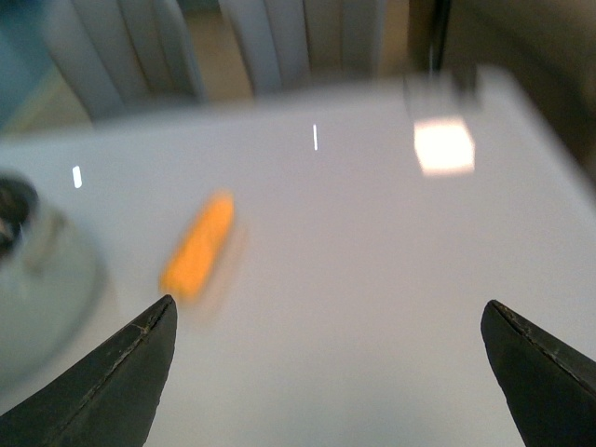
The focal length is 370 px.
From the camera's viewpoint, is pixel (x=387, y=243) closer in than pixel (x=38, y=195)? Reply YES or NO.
NO
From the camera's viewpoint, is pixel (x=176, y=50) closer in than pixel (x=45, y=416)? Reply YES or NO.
NO
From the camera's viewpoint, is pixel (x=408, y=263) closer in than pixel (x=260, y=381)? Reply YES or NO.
NO
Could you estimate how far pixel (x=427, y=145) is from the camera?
622 millimeters
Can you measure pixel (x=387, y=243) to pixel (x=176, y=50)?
1032 millimeters
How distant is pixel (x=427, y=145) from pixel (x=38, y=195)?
559 millimeters
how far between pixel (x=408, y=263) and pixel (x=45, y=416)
451 millimeters
